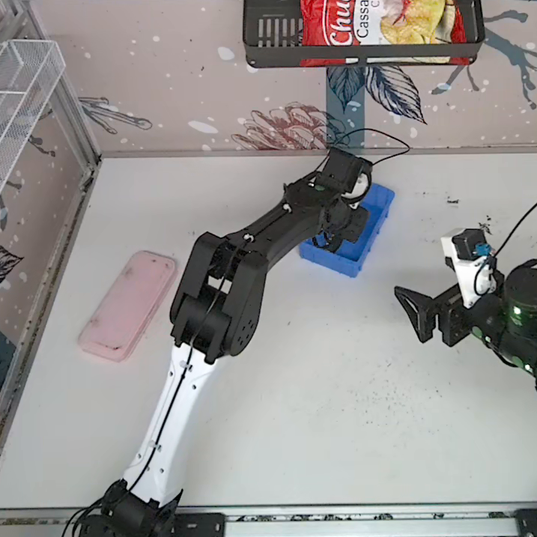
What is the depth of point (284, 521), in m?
0.780
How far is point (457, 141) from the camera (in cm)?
125.9
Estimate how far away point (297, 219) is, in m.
0.746
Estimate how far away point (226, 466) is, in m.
0.824
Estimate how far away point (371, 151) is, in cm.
127.5
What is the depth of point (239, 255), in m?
0.659
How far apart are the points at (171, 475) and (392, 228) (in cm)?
61.6
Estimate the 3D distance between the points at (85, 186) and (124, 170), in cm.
10.0
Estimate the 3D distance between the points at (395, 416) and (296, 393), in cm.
16.2
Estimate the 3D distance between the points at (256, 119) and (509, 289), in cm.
77.4
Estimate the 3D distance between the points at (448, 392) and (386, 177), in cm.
48.9
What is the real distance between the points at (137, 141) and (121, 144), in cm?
4.0
